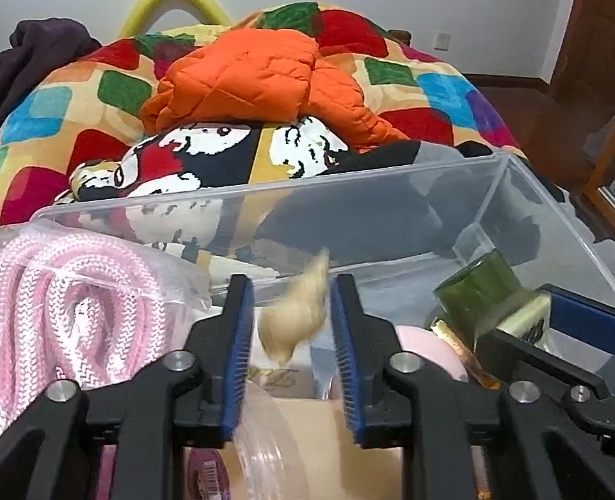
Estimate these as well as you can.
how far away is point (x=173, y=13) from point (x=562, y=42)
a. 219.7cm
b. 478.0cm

a.

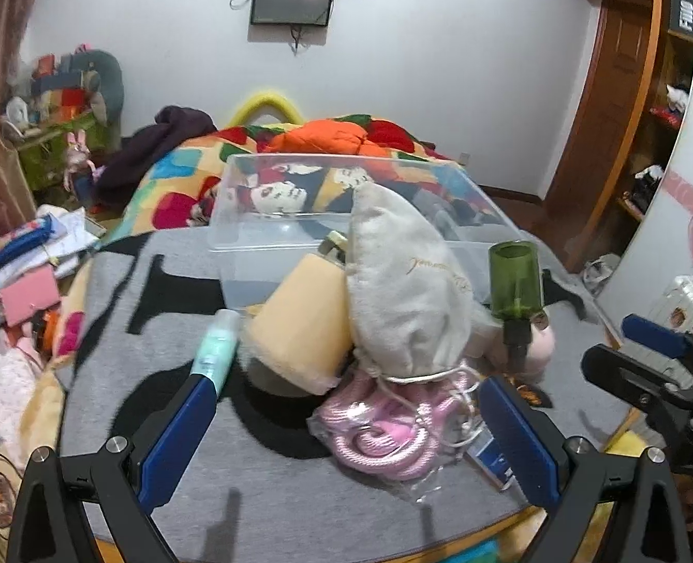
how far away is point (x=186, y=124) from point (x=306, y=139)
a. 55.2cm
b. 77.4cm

a.

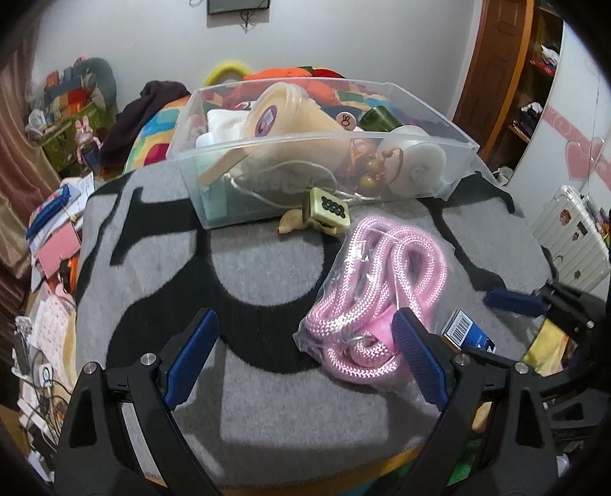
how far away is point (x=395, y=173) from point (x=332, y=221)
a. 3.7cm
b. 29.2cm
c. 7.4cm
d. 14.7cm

c.

